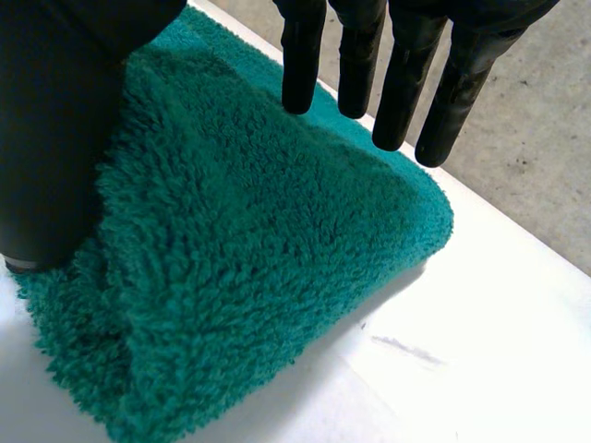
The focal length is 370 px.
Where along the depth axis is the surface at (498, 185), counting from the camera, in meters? 0.572
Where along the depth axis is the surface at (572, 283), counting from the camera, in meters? 0.413
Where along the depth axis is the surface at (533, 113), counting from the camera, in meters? 0.532
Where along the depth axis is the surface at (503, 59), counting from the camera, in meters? 0.542
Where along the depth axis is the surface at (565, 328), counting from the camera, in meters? 0.277
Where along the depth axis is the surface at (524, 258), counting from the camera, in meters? 0.388
